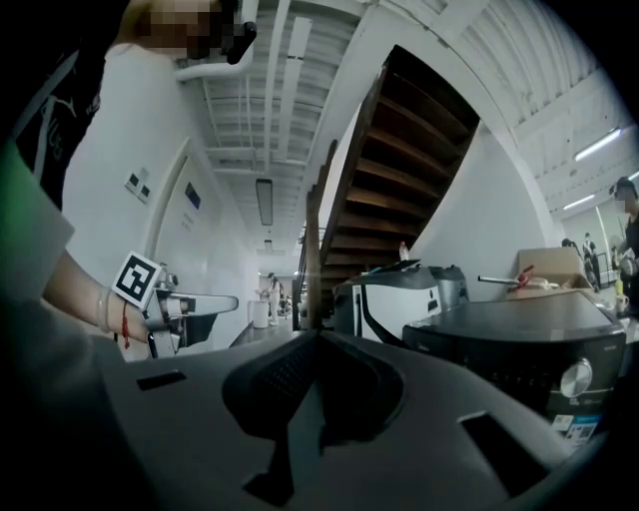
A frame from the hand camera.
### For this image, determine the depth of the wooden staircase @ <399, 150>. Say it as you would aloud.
One hundred six centimetres

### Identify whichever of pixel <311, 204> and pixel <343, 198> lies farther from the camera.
Pixel <311, 204>

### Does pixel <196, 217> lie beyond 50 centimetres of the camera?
Yes

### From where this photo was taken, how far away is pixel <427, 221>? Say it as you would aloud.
One hundred sixty-five centimetres

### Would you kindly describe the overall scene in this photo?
This is a wide-angle view of an indoor space with white walls and a white ceiling with exposed beams and pipes. A dark staircase rises in the middle, and a black appliance with a round silver knob sits on the right among other items. On the left, a person's arm is next to a device with a black-and-white square marker, and another person in a cap stands at the far right.

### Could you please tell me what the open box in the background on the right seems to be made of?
It seems to be made of brown cardboard.

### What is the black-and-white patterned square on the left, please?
A printed fiducial marker

